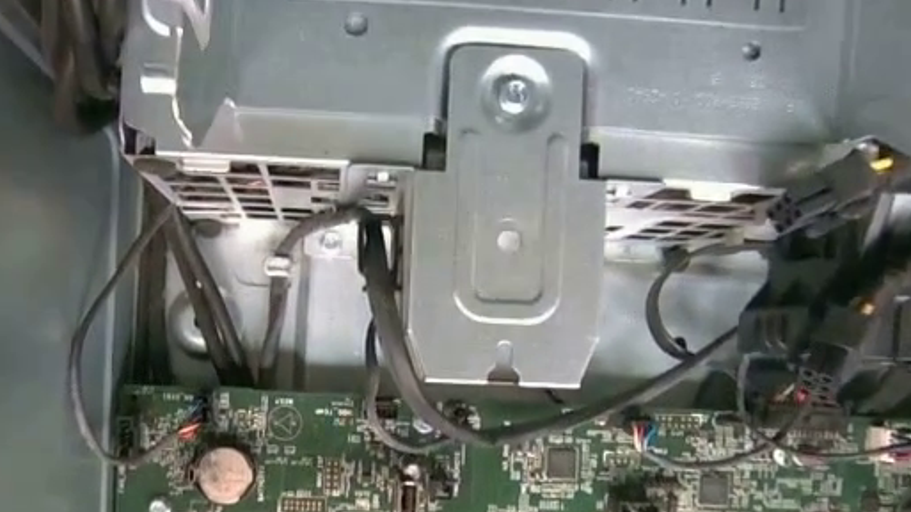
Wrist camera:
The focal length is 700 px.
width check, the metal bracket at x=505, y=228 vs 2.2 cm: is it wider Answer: yes
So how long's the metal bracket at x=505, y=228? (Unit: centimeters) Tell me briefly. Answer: Approximately 8.4 cm.
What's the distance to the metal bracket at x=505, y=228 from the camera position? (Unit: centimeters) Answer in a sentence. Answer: The metal bracket at x=505, y=228 sits about 17.7 cm away.
